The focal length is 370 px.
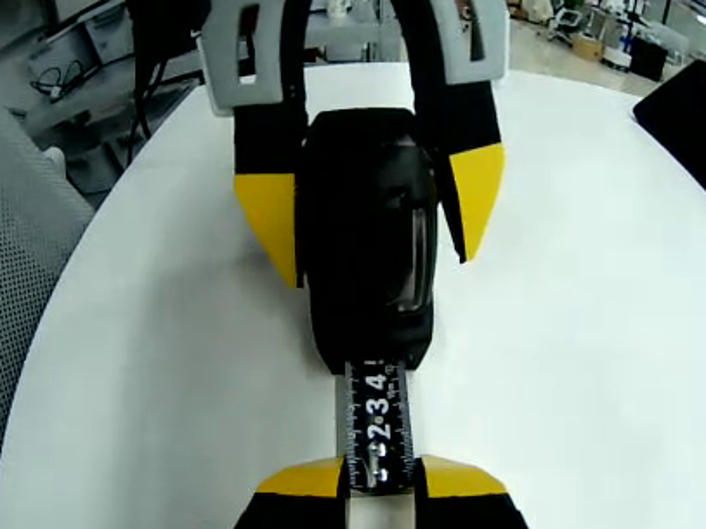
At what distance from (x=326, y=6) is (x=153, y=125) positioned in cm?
70.3

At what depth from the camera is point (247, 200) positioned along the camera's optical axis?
0.391ft

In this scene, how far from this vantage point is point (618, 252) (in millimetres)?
185

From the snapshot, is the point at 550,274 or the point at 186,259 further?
the point at 186,259

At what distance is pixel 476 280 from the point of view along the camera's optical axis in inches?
6.92

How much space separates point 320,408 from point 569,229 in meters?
0.178

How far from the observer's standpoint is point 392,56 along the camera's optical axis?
815 mm

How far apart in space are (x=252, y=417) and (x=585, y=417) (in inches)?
5.47

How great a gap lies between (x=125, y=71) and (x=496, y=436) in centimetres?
129.9

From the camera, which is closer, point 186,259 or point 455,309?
point 455,309

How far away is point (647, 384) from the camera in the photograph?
5.01 inches

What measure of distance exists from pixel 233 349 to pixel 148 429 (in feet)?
0.179

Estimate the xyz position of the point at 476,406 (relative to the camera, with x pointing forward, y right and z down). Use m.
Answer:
(0.132, 0.049, 0.056)

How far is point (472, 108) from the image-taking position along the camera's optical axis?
4.33 inches

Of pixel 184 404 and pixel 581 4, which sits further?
pixel 581 4

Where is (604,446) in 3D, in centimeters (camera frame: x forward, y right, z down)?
(11.2, 10.4, 7.4)

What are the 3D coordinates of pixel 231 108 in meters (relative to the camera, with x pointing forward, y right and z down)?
(0.106, -0.039, -0.050)

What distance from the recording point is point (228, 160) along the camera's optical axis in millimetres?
270

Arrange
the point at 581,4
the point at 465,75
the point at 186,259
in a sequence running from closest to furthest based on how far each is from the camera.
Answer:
the point at 465,75, the point at 186,259, the point at 581,4

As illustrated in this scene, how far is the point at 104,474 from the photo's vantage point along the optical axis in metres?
0.114

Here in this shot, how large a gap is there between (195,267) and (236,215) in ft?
0.148

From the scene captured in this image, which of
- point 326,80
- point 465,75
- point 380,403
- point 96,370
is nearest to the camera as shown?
point 465,75

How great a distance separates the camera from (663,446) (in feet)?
0.345
